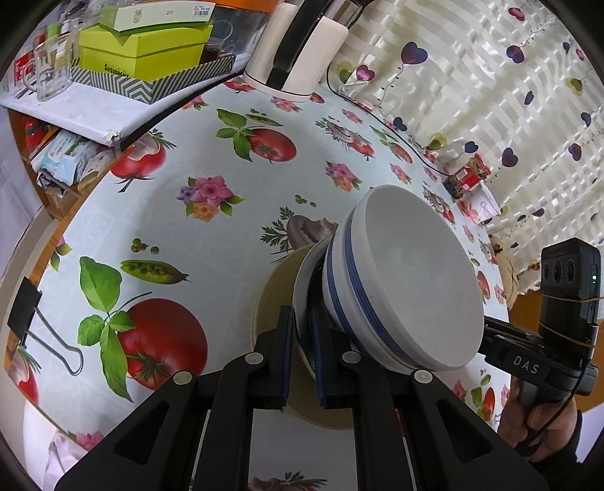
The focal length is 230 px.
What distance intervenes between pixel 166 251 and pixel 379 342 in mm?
161

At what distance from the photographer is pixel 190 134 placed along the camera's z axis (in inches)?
8.70

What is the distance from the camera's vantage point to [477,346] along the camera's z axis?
0.308 feet

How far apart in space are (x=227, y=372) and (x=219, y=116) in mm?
302

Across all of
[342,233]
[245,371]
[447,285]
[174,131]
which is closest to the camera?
[245,371]

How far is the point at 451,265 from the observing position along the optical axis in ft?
0.45

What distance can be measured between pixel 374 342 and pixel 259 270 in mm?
122

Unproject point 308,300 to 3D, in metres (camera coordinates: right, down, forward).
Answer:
(0.004, 0.024, 0.120)

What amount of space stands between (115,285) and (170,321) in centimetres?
5.3

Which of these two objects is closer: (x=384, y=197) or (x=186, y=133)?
(x=384, y=197)

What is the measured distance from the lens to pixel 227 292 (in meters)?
0.17

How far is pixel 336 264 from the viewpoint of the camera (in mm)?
99

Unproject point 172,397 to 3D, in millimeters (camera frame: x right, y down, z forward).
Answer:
(-41, 46, 55)

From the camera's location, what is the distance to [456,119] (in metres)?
0.45

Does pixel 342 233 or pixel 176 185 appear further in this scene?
pixel 176 185

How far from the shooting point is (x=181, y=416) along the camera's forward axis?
1.93 inches

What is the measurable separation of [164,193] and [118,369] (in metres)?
0.15

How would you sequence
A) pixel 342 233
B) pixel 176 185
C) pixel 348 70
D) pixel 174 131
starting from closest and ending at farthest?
1. pixel 342 233
2. pixel 176 185
3. pixel 174 131
4. pixel 348 70

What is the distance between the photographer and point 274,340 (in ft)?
0.29

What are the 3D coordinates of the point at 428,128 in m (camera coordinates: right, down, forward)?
(0.358, -0.350, 0.508)

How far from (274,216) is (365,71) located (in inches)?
20.88

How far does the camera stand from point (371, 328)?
85mm

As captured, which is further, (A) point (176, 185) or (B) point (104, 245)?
(A) point (176, 185)
